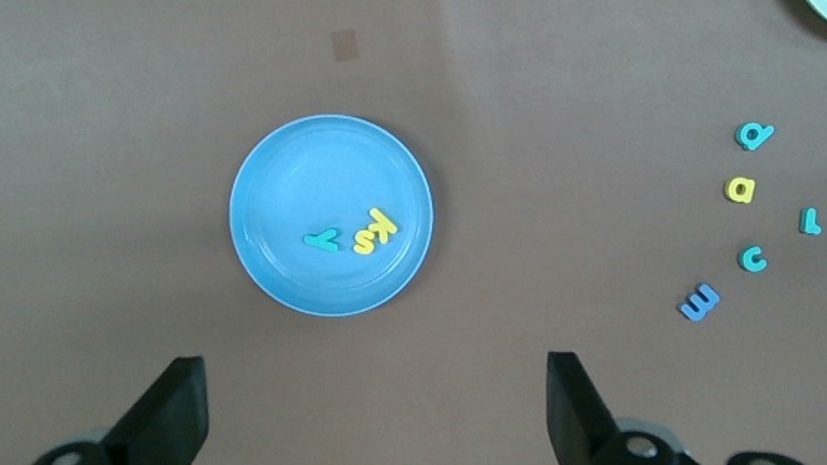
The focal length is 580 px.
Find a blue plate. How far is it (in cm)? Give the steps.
Position in the image: (311, 184)
Endpoints: (230, 215), (432, 215)
Size in pixels = 432 − 230 = 202 px
Actual size ≈ 19.7 cm
Distance from the camera = focal length × actual size / size in pixels = 580 × 19.7 / 202 = 56.6 cm
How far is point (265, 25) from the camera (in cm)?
57.0
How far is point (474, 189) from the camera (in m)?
0.579
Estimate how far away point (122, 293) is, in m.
0.588
